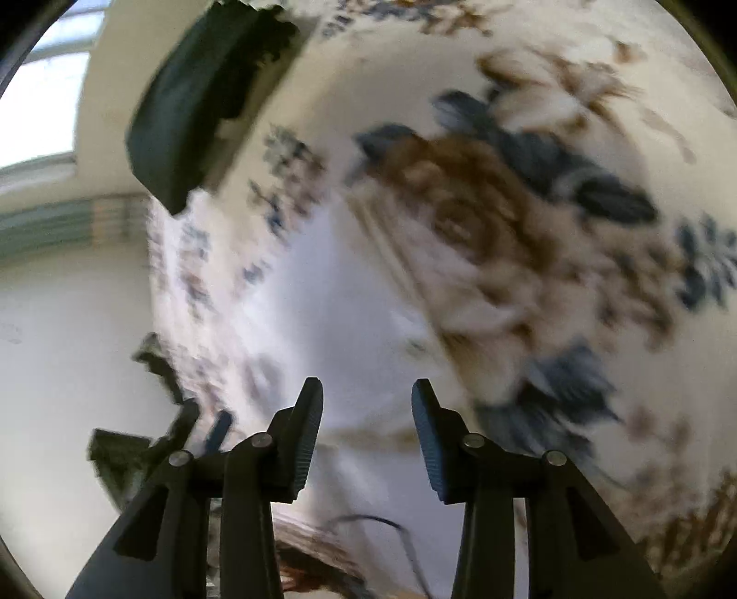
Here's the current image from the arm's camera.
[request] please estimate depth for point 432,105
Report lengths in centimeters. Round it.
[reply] 17
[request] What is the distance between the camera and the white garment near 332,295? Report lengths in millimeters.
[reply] 264
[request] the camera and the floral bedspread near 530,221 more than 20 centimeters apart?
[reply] Nope
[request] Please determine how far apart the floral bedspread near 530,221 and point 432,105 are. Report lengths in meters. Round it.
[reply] 0.12
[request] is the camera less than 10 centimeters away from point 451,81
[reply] Nope
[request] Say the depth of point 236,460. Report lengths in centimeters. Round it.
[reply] 7
